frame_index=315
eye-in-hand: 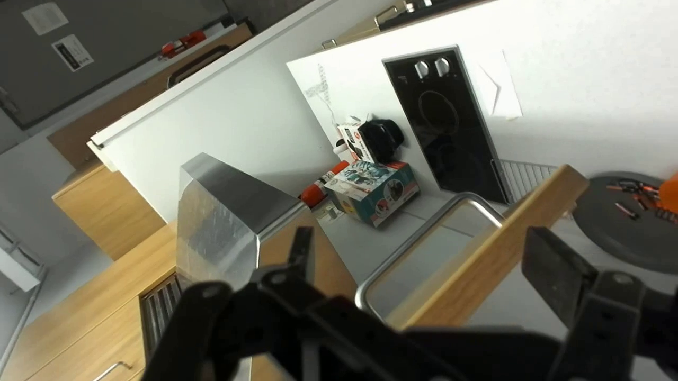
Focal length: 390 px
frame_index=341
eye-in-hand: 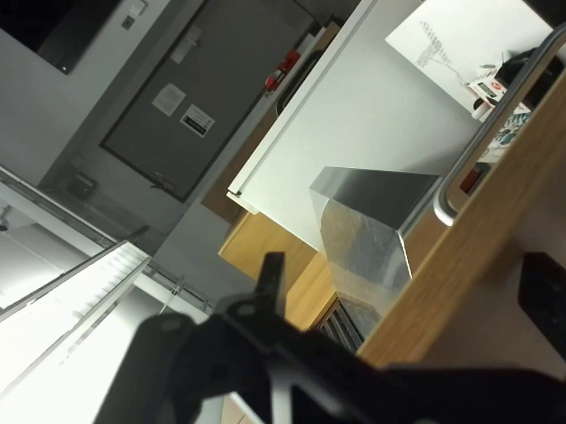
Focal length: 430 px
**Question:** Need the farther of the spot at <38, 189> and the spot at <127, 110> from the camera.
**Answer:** The spot at <127, 110>.

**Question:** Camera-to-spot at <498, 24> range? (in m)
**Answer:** About 1.11 m.

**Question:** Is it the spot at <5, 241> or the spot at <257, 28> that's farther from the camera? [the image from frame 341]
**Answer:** The spot at <257, 28>.

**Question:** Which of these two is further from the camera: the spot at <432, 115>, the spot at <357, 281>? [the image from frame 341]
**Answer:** The spot at <432, 115>.

